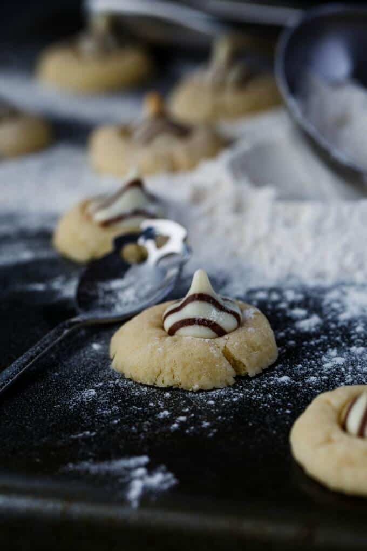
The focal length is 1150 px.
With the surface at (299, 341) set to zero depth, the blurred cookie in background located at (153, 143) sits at 0.122 m.
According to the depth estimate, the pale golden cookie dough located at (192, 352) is 0.299 m from the camera.
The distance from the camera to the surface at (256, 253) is 0.371 m.
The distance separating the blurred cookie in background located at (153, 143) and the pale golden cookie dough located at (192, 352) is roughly 0.160 m.
